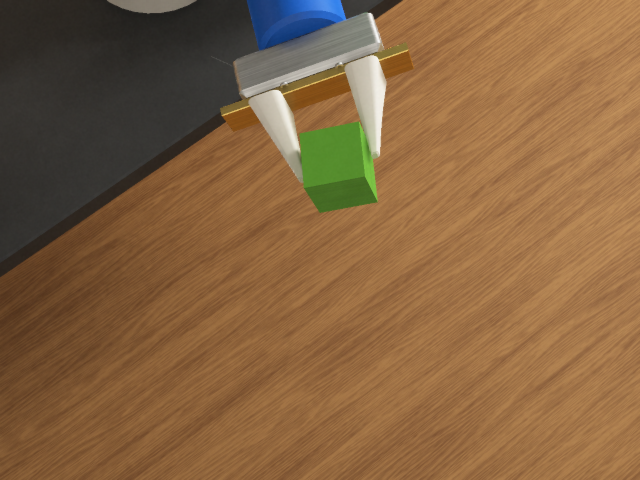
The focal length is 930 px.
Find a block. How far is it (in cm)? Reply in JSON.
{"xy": [338, 167], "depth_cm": 50.6}
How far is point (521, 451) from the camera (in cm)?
155.1
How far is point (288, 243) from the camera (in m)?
1.652
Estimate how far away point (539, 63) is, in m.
1.750
